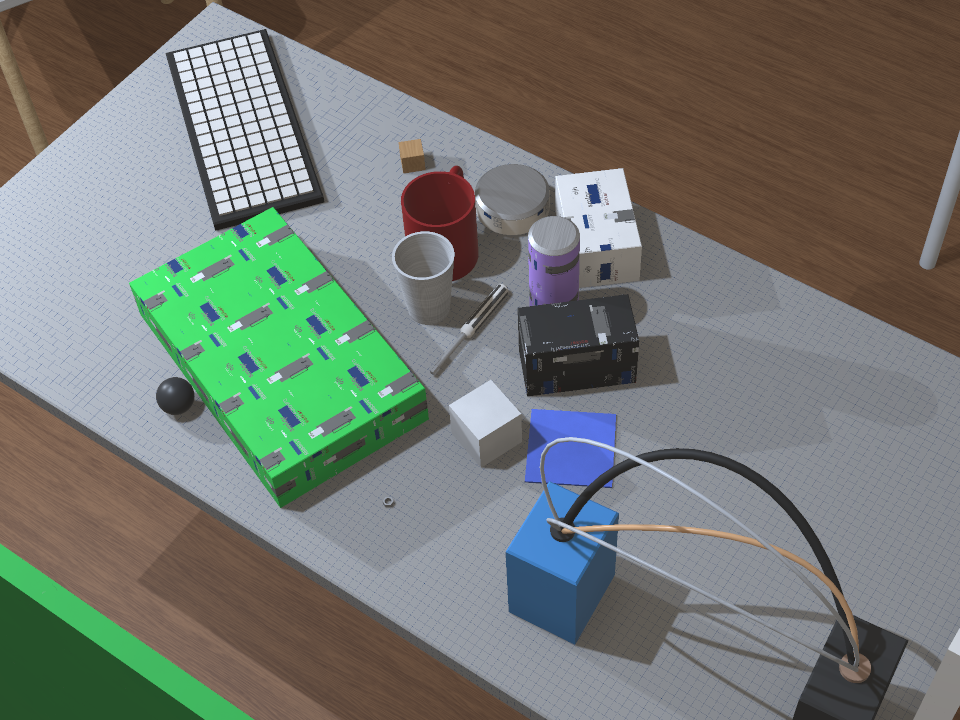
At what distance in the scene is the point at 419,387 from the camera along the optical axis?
1.54 meters

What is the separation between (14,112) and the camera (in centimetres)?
300.5

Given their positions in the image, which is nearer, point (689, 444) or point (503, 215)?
point (689, 444)

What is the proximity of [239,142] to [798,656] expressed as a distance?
34.73 inches

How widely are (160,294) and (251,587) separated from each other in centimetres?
86.1

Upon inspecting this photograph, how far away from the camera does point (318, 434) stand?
1.51 metres

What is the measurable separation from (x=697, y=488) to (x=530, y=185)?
16.35 inches

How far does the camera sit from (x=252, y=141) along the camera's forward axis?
180.6 cm

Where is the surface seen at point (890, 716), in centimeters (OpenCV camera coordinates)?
(37.2, 32.3, 137.7)

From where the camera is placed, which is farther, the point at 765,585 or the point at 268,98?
the point at 268,98

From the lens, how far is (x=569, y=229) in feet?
5.10

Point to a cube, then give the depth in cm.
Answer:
(485,423), 151.7 cm

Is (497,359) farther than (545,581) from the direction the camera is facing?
Yes

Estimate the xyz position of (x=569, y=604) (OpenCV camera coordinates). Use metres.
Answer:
(0.081, 0.220, 1.367)

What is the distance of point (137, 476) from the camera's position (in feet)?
8.20

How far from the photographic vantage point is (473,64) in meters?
3.03

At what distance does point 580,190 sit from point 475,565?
45.1 cm

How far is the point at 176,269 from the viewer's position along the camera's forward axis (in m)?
1.64
